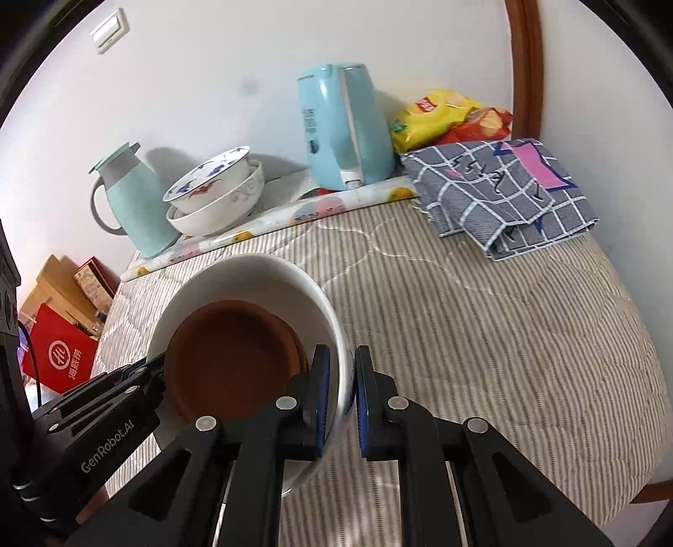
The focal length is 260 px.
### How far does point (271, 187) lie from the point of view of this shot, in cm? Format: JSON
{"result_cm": 47.8}

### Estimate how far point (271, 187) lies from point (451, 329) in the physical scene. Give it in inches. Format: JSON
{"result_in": 16.6}

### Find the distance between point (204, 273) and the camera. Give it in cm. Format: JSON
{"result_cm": 13.3}

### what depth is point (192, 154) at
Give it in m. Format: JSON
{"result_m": 0.428}

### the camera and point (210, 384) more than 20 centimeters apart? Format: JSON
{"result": false}

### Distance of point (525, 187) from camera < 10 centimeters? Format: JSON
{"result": false}

